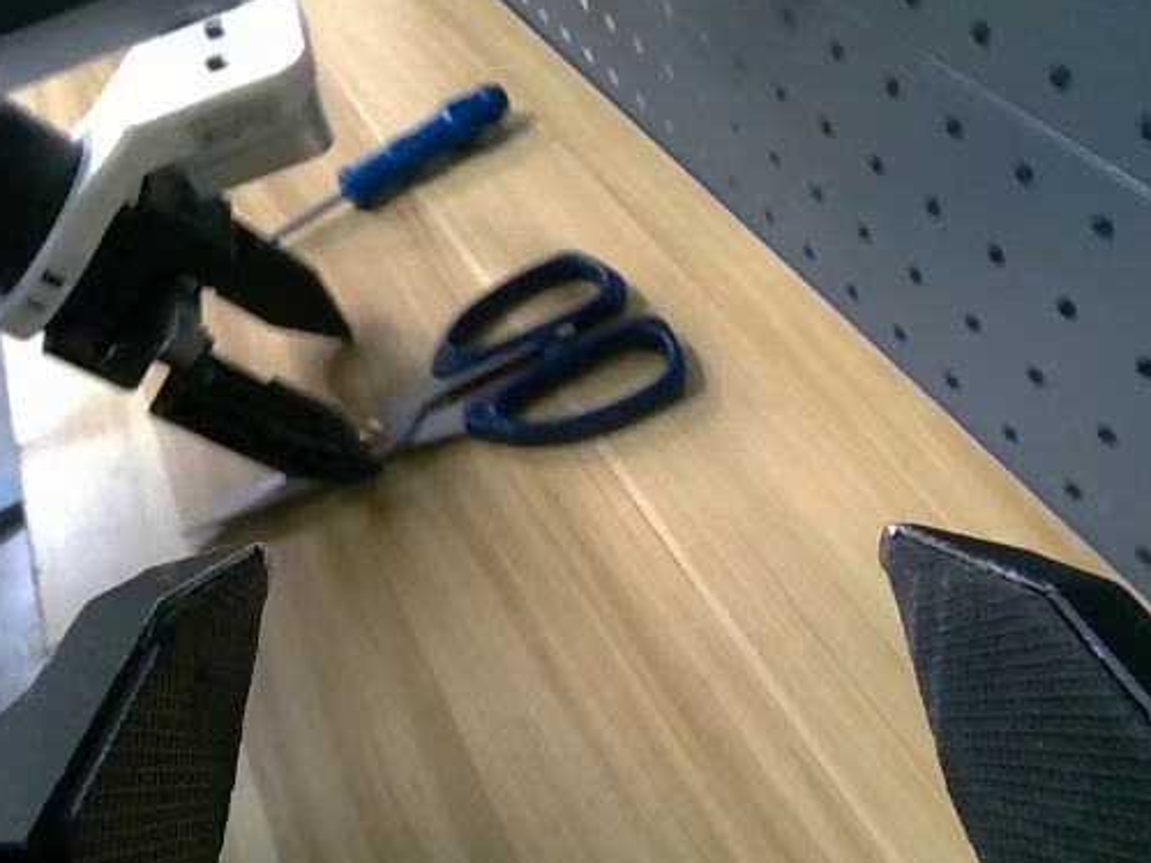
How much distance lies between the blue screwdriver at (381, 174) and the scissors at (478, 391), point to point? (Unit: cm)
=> roughly 13.8 cm
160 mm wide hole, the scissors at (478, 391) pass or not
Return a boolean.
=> true
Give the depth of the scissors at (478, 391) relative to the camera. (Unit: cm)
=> roughly 32.7 cm
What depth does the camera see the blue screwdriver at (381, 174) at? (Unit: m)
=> roughly 0.403 m
